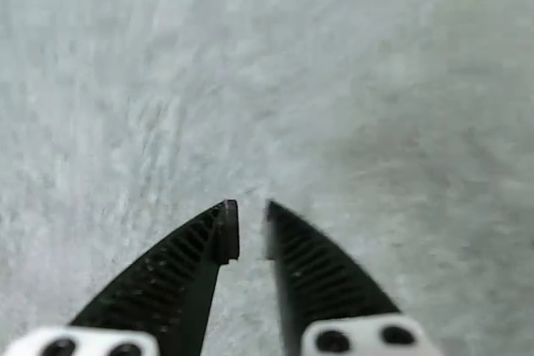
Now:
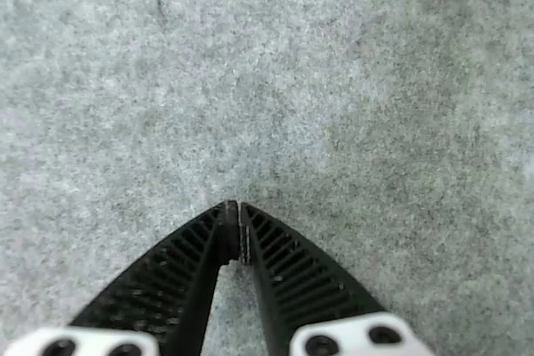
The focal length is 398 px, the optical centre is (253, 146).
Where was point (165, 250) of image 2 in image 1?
on the gripper
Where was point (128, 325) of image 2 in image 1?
on the gripper
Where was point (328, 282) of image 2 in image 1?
on the gripper
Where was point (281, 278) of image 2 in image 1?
on the gripper
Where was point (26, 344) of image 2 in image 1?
on the gripper
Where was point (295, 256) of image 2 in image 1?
on the gripper
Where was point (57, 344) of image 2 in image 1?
on the gripper
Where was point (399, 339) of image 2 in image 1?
on the gripper
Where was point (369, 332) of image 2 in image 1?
on the gripper
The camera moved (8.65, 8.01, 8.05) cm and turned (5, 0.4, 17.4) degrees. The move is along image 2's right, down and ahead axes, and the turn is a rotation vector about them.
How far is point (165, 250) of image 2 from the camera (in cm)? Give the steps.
Match in image 1: it moves with the camera, so can't triangulate
Estimated depth ~ 10.2 cm
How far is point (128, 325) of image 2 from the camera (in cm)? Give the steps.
Match in image 1: it moves with the camera, so can't triangulate
Estimated depth ~ 7.8 cm
